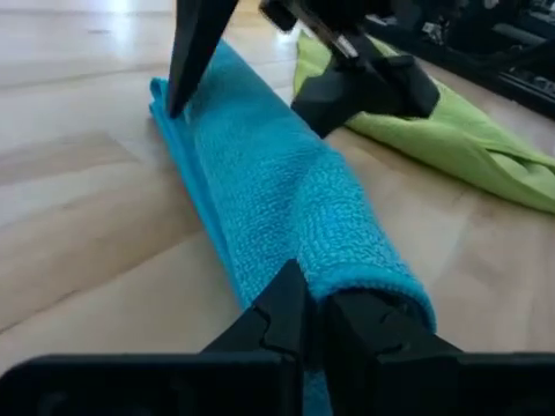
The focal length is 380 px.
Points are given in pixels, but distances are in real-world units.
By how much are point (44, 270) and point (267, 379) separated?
0.119 metres

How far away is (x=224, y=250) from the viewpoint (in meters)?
0.143

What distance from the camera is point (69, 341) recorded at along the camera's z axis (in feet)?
0.360

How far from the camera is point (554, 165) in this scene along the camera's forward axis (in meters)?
0.313

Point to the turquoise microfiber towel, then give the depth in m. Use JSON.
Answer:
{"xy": [272, 197], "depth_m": 0.131}

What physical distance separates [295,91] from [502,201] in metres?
0.181

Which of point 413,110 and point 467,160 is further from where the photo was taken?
point 467,160

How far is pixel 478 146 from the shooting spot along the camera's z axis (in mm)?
261

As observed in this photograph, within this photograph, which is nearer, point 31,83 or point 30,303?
point 30,303

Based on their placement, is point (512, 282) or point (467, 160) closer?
point (512, 282)

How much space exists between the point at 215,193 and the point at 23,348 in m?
0.080

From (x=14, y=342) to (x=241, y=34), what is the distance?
15.12 inches

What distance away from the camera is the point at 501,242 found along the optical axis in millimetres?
227

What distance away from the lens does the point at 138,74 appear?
0.853ft

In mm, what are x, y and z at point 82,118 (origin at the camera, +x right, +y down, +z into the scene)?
(-105, -48, 199)

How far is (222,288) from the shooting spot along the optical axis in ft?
0.463

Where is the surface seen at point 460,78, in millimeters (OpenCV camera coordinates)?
(278, -198, 569)

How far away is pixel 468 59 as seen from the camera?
22.24 inches

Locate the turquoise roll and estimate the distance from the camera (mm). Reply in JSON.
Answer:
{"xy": [295, 191], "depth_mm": 129}
